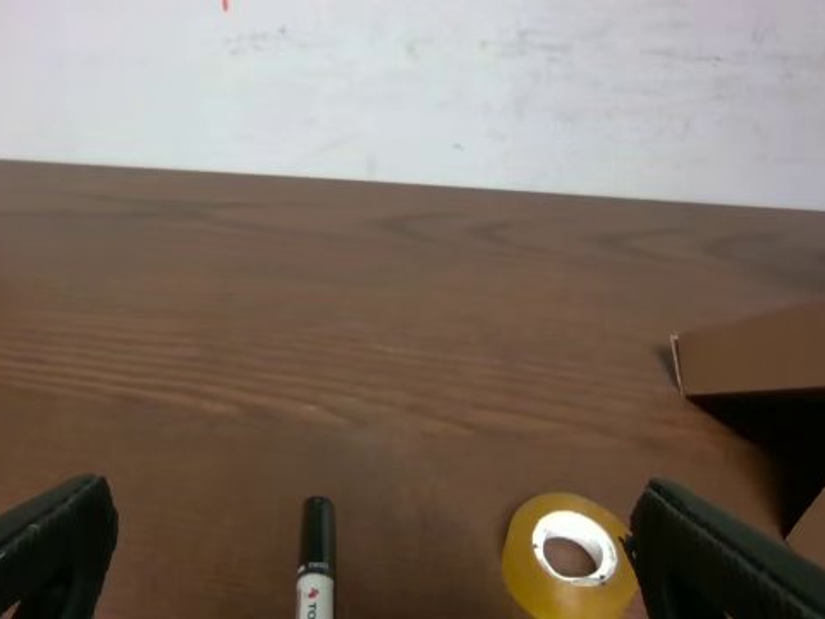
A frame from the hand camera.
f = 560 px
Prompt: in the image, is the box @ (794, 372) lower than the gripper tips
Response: No.

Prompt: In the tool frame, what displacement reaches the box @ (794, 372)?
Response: 0.196 m right, 0.065 m down and 0.145 m forward.

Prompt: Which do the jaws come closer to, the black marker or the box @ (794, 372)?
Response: The black marker.

